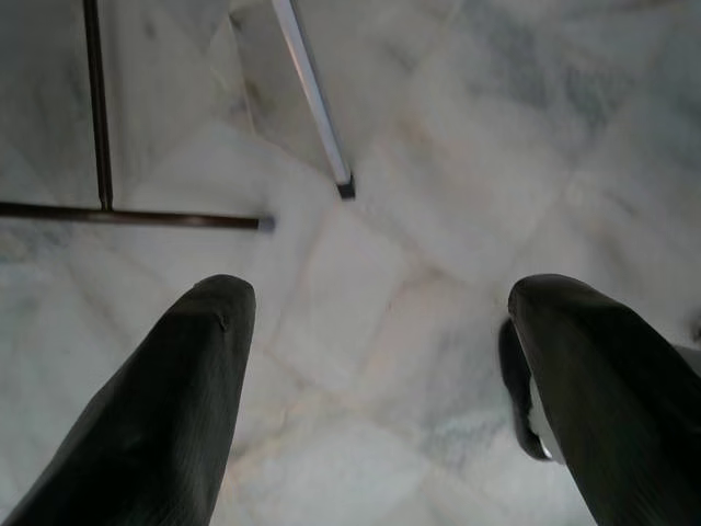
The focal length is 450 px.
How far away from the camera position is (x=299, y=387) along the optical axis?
2.211 ft

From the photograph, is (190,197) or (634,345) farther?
(190,197)

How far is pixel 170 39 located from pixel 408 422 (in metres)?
0.747

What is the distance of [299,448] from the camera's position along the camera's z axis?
67.5 cm

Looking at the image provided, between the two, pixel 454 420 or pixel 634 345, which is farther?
pixel 454 420

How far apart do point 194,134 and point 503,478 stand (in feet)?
2.352

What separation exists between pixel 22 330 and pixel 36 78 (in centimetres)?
49.2

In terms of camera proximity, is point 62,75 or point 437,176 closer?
point 437,176

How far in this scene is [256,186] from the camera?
692mm

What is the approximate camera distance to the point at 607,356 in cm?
6.6

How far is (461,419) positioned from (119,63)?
853 mm

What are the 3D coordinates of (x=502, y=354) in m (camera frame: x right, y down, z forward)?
(0.188, 0.120, 0.571)

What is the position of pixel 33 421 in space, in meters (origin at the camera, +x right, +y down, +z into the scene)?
(-0.622, 0.307, 0.842)

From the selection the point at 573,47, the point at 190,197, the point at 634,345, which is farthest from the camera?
the point at 190,197

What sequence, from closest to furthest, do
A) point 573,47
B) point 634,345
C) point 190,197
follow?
point 634,345 < point 573,47 < point 190,197

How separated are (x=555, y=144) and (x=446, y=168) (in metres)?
0.151

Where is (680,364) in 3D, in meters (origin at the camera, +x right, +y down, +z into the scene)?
(0.046, 0.015, 0.063)

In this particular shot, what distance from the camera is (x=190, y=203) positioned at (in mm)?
738

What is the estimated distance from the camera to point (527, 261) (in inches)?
24.17

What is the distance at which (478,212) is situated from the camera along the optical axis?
62.6 centimetres

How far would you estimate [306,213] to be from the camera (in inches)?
26.47

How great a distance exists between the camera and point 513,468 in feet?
2.031

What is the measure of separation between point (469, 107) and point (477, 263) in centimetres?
22.2
